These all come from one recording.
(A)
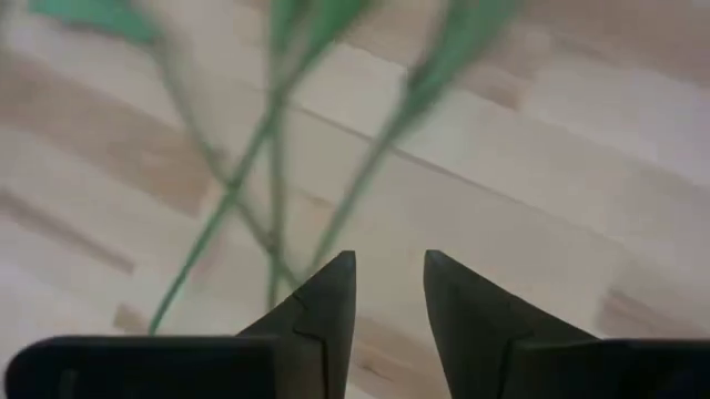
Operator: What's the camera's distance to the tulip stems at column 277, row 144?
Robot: Roughly 8.5 inches from the viewpoint.
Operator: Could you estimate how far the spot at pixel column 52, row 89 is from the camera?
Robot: Close to 9.7 inches.
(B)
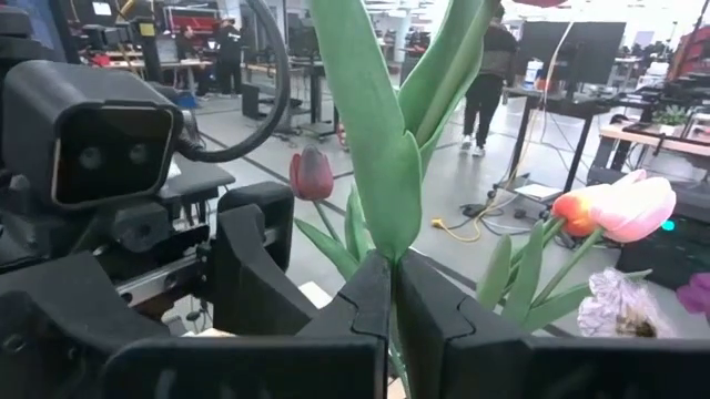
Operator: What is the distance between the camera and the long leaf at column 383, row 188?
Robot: Estimated at 4.0 inches.
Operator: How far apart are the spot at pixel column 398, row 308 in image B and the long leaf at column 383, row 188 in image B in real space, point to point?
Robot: Best guess: 1.3 inches.
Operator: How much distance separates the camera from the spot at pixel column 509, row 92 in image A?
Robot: About 7.7 inches.
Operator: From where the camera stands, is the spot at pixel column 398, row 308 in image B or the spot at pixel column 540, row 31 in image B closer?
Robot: The spot at pixel column 398, row 308 in image B is closest.
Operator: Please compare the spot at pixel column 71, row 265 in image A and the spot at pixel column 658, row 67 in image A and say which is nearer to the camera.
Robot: Closer: the spot at pixel column 658, row 67 in image A
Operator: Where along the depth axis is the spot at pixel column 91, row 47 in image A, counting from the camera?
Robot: Somewhere near 9.5 inches.
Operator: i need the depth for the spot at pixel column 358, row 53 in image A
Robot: It's about 8.2 inches away.
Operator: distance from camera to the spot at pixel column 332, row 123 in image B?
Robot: 202.4 inches, roughly.
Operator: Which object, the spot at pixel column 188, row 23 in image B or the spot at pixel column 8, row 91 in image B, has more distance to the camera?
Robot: The farther one is the spot at pixel column 188, row 23 in image B.
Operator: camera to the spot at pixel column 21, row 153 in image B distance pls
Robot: 4.8 inches from the camera.
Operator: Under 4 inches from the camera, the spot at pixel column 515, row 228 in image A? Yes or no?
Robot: No
